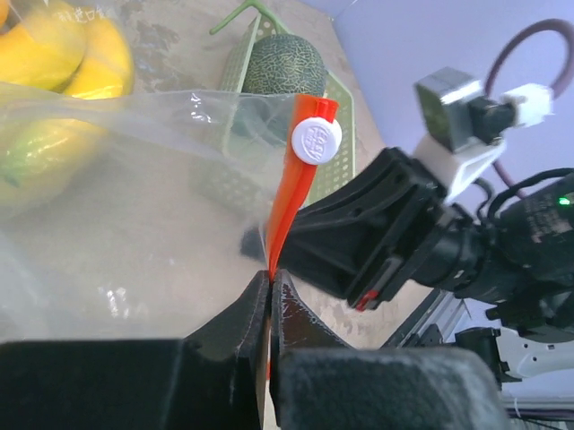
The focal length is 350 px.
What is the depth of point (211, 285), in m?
0.367
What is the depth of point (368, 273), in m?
0.231
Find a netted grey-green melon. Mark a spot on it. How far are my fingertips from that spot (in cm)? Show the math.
Where the fingertips would meet: pixel (272, 276), depth ≈ 14.8 cm
Netted grey-green melon: pixel (285, 64), depth ≈ 43.1 cm
Ahead = object depth − fingertip depth = 43.1 − 14.8 = 28.3 cm
Right of the fingertips ≈ 0.1 cm
Down from the fingertips ≈ -21.5 cm
Total distance = √(ahead² + right² + down²) = √(28.3² + 0.1² + (-21.5)²) = 35.5 cm
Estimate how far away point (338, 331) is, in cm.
49.2
